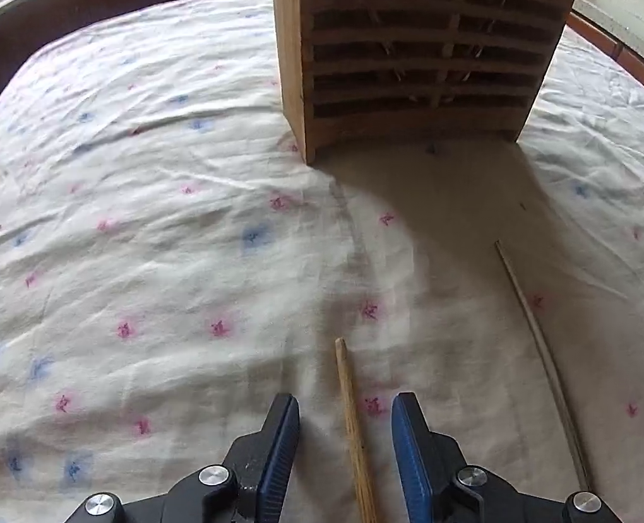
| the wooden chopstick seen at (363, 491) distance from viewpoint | 4.1 inches |
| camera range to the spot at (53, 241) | 6.5 inches |
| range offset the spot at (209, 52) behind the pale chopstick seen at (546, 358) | 6.0 inches |
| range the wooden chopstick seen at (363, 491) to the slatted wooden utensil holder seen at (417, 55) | 7.1 inches |
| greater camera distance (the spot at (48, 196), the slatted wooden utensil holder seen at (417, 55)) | the spot at (48, 196) |
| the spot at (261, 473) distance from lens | 3.0 inches |
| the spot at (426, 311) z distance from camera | 5.7 inches |
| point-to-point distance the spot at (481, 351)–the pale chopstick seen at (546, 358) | 1.2 inches |
